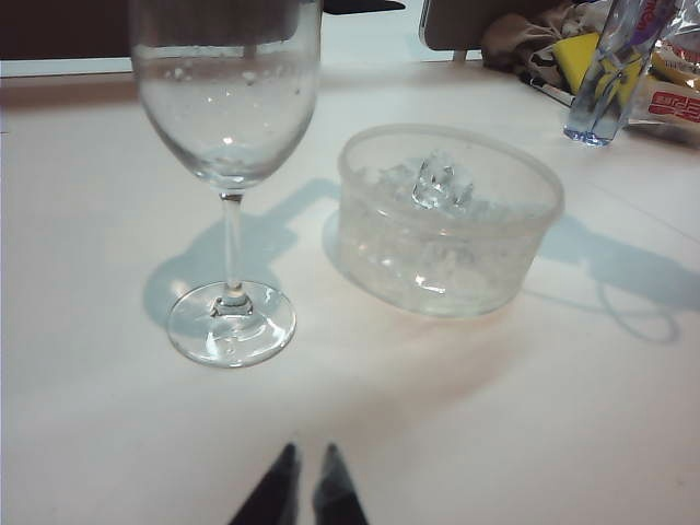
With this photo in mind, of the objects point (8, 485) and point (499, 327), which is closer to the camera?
point (8, 485)

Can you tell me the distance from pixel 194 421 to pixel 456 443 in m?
0.128

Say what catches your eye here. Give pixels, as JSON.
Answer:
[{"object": "water bottle", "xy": [607, 77]}]

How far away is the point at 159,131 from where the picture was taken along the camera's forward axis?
8.32 inches

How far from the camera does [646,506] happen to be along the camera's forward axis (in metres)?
0.233

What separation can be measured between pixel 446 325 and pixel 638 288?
0.563 feet

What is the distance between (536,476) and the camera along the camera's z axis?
9.42 inches

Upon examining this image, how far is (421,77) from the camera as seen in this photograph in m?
0.776

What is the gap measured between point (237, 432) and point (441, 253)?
151 millimetres

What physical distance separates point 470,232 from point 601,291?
148mm

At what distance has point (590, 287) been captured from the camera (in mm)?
374

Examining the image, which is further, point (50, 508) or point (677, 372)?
point (677, 372)

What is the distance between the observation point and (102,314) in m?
0.286

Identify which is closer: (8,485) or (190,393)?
(8,485)

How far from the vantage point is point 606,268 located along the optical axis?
15.70 inches

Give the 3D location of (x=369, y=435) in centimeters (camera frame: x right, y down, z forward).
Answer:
(0.5, 8.5, 24.5)

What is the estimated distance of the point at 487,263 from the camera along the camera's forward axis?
1.003 feet

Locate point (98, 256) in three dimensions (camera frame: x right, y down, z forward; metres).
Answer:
(-0.170, -0.005, 0.326)
